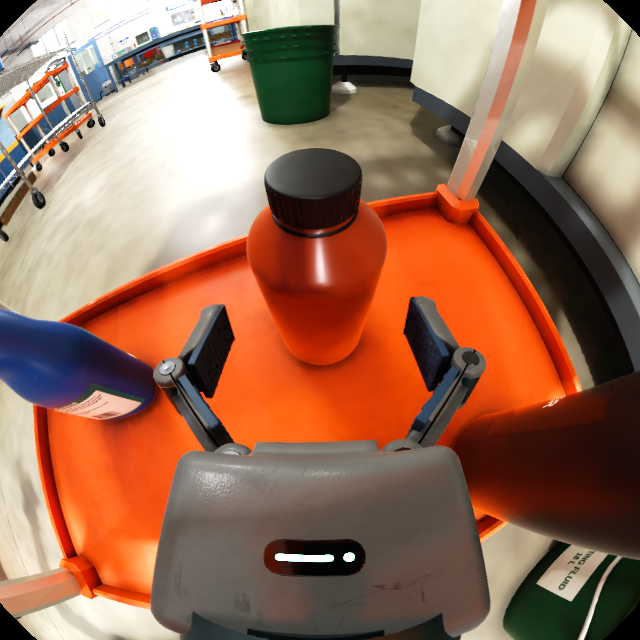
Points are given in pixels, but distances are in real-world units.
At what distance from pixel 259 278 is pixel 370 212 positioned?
0.061 metres

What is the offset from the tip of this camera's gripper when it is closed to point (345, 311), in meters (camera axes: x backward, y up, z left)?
(0.009, 0.003, -0.014)

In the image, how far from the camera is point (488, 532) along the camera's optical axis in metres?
0.131

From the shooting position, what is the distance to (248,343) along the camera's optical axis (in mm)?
230

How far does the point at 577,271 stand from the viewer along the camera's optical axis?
0.442m

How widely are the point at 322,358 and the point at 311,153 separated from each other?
0.144m

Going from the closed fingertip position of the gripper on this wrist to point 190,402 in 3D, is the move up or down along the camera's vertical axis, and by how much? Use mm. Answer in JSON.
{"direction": "down", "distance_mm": 30}

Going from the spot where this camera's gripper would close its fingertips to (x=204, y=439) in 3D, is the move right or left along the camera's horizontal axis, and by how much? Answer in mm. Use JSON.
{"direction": "left", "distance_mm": 38}

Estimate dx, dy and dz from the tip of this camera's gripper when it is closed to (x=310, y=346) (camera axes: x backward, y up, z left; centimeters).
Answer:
(-3.4, -1.9, 0.5)

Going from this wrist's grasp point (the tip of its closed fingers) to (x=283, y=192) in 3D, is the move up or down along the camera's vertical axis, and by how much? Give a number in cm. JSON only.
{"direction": "up", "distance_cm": 4.3}

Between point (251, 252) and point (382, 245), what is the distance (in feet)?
0.200

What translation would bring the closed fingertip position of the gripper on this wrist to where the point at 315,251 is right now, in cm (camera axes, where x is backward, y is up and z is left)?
(3.6, 2.6, 0.1)

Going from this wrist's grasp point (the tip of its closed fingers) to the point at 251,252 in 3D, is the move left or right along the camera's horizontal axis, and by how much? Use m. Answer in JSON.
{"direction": "left", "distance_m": 0.031}

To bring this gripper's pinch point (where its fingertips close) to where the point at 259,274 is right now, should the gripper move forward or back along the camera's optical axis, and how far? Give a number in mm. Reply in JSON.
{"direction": "back", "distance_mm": 23}

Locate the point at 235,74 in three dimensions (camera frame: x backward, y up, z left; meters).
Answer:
(-1.263, 1.894, 0.652)

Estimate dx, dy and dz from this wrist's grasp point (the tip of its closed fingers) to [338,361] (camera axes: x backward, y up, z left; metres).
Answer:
(-0.085, -0.037, -0.017)

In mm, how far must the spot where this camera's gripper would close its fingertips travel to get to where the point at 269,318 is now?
114

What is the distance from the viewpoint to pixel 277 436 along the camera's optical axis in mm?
196

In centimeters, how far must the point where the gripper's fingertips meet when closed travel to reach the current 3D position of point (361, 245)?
4.7

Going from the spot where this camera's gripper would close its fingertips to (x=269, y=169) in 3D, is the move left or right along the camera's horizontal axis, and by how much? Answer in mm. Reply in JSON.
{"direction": "left", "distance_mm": 19}
